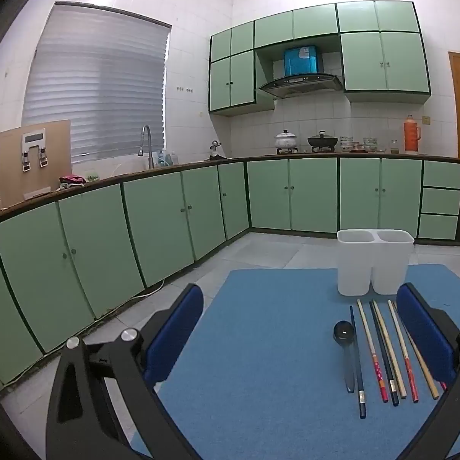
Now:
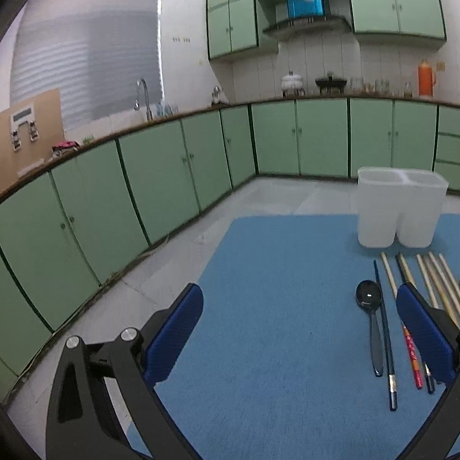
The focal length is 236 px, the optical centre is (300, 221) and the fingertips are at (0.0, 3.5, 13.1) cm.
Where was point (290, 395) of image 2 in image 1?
[277, 406]
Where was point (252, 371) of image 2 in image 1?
[245, 389]
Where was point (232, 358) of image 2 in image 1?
[229, 378]
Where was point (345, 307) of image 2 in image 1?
[324, 341]
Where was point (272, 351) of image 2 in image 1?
[262, 374]
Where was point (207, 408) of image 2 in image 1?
[205, 416]
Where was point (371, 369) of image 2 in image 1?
[344, 387]
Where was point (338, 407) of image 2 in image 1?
[316, 414]
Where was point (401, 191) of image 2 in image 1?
[372, 248]
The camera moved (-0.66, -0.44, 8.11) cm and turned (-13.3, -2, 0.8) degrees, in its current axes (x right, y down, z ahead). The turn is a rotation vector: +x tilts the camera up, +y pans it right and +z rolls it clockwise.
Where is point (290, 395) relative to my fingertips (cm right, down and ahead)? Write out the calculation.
In image 1: (277, 406)
Lens distortion: too large to triangulate
Depth ≈ 19.0 cm
Right of the camera ≈ -1.1 cm
Down from the camera ≈ 17.6 cm
Offset = (right, down, depth) - fingertips = (-1.1, 17.6, 19.0) - (0.0, 3.5, 13.1) = (-1.1, 14.1, 5.9) cm
Between the fingers? no
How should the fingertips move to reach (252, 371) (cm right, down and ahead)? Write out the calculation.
In image 1: (245, 389)
Lens distortion: too large to triangulate
Depth ≈ 21.6 cm
Right of the camera ≈ -5.3 cm
Down from the camera ≈ 16.5 cm
Offset = (right, down, depth) - fingertips = (-5.3, 16.5, 21.6) - (0.0, 3.5, 13.1) = (-5.3, 13.0, 8.5) cm
Between the fingers? no
